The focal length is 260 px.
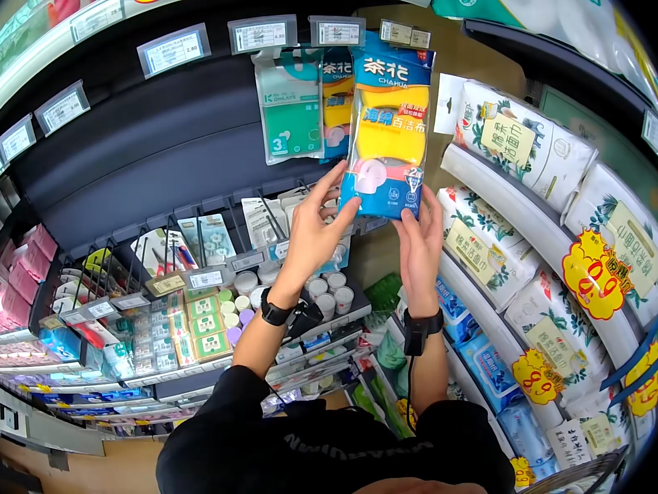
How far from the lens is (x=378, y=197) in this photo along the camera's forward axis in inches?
14.51

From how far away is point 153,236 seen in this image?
1.773ft

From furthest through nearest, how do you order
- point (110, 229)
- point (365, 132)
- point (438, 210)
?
point (110, 229) > point (438, 210) > point (365, 132)

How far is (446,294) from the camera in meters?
0.489

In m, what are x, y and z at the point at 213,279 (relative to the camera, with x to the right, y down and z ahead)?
(-0.212, 0.060, 0.433)

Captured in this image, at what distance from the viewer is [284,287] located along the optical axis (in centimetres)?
36.0

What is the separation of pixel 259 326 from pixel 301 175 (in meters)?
0.414

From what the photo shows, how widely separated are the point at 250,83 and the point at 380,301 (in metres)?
1.055

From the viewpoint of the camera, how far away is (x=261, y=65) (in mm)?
396

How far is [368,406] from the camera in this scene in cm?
120.3

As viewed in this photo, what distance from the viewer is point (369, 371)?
1193 mm

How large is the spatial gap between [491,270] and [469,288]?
0.062 metres

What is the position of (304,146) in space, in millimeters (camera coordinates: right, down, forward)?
(-53, -228, 545)

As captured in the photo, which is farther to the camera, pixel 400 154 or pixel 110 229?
pixel 110 229

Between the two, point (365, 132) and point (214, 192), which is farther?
point (214, 192)

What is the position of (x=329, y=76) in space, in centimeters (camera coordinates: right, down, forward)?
(0.9, -36.4, 45.6)

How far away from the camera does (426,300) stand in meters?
0.369

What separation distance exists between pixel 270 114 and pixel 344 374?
60.00 inches

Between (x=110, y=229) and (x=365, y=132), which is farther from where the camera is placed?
(x=110, y=229)

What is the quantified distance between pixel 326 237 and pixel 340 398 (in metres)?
1.515

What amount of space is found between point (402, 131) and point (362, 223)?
0.238m

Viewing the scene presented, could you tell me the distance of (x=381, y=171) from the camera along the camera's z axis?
349 millimetres

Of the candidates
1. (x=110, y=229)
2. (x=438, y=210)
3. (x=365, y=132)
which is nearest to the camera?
(x=365, y=132)
